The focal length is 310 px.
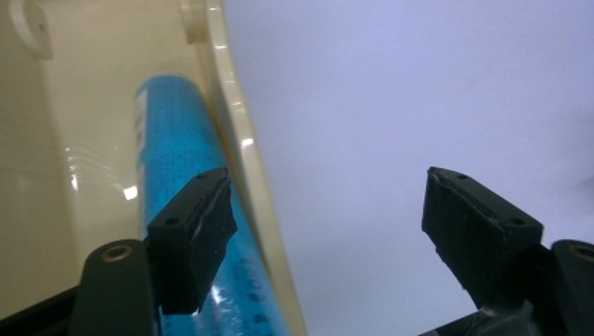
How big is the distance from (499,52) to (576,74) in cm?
13.2

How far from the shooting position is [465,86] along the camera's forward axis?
0.387 m

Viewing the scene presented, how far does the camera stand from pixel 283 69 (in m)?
0.334

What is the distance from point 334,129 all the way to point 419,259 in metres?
0.177

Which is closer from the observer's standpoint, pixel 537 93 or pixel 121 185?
pixel 121 185

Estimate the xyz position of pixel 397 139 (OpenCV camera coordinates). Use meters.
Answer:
(0.117, -0.034, 0.355)

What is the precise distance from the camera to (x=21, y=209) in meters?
0.224

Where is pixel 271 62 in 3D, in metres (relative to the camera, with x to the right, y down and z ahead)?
(-0.028, -0.116, 0.331)

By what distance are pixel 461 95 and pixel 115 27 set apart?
0.398 metres

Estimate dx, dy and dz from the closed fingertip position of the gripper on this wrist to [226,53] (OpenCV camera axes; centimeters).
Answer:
(-5.2, -7.6, 6.8)

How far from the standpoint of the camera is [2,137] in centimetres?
21.7

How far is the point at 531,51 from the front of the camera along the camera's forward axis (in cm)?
41.9

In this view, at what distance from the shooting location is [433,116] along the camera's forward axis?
371mm

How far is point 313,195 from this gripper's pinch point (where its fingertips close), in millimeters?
212

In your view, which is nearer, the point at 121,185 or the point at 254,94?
the point at 121,185

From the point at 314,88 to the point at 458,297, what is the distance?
292 millimetres

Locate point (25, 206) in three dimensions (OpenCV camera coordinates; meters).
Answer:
(-0.205, 0.029, 0.228)

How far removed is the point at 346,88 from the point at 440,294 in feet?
0.850

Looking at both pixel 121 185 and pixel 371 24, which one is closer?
pixel 121 185

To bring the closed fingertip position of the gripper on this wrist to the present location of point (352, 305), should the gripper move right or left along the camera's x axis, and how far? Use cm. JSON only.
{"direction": "right", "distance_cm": 4.9}

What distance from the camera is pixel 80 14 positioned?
0.939 ft

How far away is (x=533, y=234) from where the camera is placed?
65 millimetres

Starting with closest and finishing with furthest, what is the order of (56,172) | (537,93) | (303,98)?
(56,172) < (303,98) < (537,93)

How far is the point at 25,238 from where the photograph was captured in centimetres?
22.3

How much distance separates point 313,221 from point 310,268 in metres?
0.048

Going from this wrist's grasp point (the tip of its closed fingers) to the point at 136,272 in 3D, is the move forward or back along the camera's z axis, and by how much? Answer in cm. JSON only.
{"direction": "back", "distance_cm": 5.3}

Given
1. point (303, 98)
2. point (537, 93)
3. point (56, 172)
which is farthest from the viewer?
point (537, 93)
